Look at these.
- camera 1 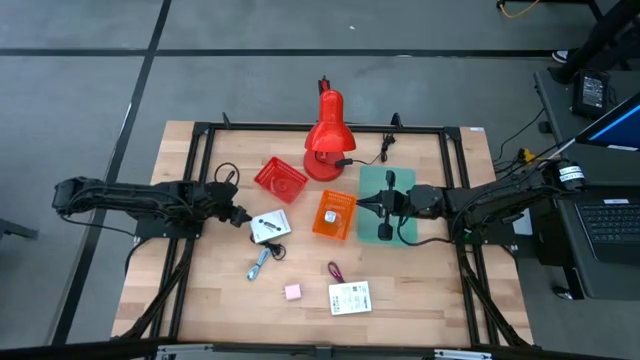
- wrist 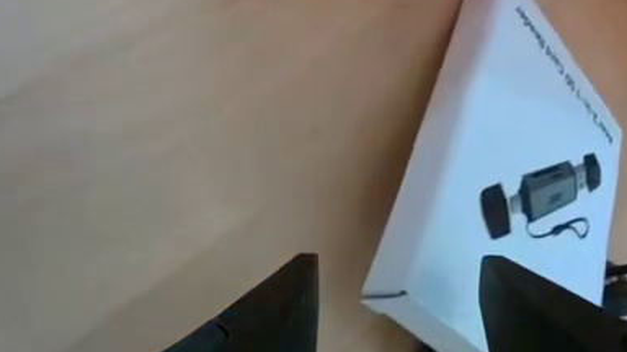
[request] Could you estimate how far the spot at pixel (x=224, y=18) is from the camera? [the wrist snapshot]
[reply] approximately 0.125 meters
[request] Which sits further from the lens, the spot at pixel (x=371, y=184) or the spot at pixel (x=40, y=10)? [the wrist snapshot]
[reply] the spot at pixel (x=371, y=184)
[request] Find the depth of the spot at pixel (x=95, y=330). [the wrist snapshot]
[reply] approximately 0.108 meters
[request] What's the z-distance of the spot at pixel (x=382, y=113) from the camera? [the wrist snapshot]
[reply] approximately 0.150 meters
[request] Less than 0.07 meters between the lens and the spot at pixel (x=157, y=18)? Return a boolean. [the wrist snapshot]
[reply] false
